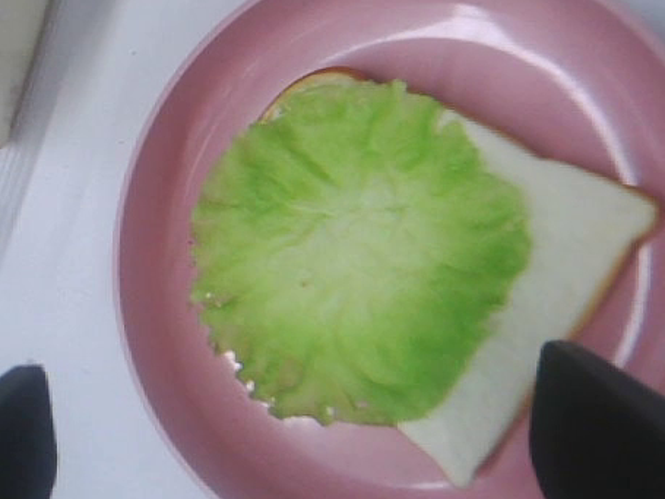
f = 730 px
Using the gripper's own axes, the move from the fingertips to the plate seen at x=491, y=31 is 3 in to the right, 2 in up and 6 in forward.
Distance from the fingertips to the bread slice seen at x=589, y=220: 6 in.
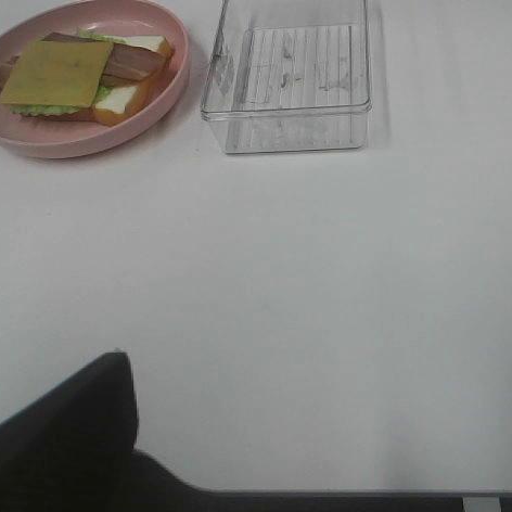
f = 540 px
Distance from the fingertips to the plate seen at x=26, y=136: 18 in.
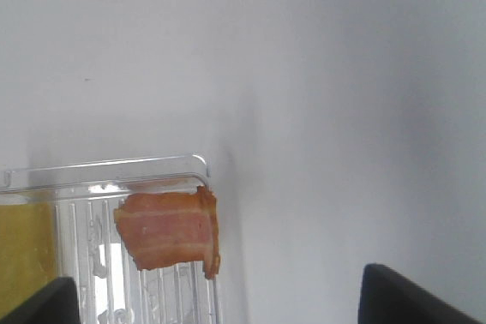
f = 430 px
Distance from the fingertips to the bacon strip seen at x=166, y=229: 6 in.
